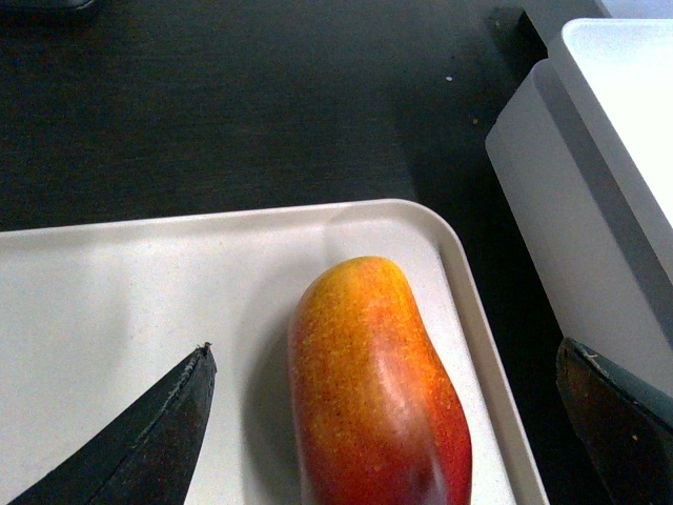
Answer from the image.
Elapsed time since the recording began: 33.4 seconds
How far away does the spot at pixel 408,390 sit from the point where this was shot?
13.0 cm
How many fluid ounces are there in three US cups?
There are 24 US fluid ounces in three US cups.
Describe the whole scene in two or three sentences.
A mango-like fruit, shading from orange to dark red, lies on a white tray on a black surface. Part of a white, box-like container is visible at the right. Two dark gripper fingers reach in from the lower left and lower right.
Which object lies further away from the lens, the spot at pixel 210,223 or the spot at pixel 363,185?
the spot at pixel 363,185
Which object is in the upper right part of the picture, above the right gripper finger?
A white, box-like container
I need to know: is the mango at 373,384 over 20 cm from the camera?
no
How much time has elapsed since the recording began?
33.4 seconds
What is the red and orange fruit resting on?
The fruit is resting on a white tray with rounded corners.
